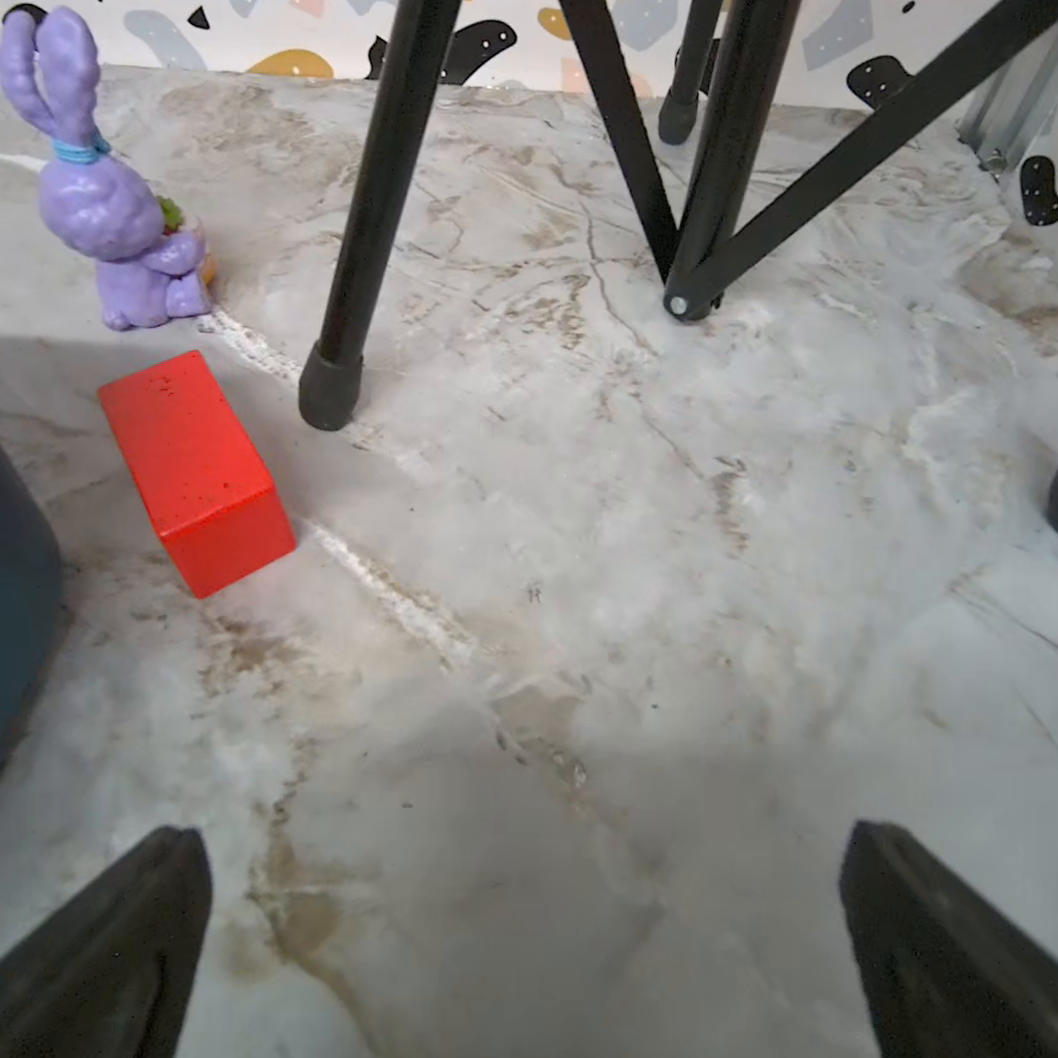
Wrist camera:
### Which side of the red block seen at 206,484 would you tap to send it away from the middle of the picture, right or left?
right

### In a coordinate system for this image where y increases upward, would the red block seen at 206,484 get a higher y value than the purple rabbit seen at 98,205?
no

